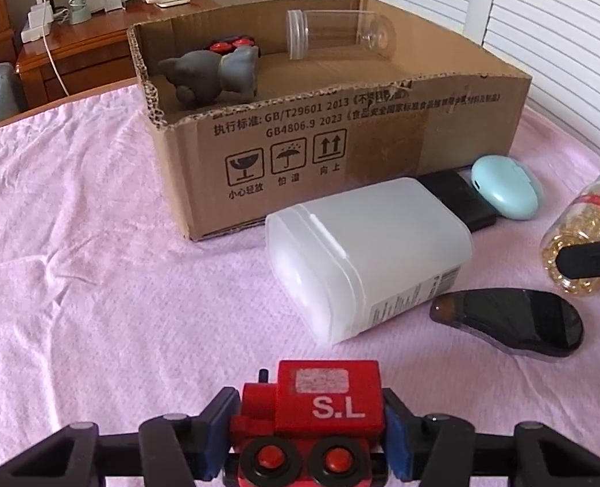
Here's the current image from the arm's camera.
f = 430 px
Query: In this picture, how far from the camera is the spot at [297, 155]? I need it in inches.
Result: Its depth is about 8.7in.
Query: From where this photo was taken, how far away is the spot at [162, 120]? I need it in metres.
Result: Its depth is about 0.185m.
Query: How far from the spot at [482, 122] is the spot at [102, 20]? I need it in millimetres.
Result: approx 919mm
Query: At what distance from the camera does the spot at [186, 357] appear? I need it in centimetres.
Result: Depth: 18.4cm.
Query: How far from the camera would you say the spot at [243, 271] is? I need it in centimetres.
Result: 22.1cm.
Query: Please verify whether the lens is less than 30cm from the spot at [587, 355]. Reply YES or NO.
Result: YES
